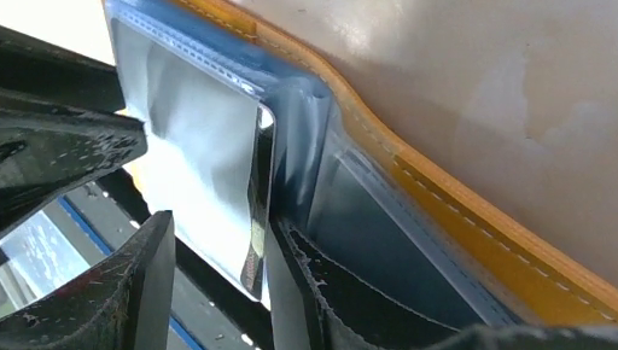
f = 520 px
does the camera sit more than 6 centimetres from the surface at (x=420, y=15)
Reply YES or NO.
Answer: YES.
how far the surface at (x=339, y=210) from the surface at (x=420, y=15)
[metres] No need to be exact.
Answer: Around 0.04 metres.
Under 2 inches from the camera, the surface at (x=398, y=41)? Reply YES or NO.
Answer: NO.
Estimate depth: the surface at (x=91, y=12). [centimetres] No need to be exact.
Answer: Around 16 centimetres.
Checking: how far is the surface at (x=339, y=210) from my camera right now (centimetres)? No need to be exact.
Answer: Around 11 centimetres.
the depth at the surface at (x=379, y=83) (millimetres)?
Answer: Around 102 millimetres.
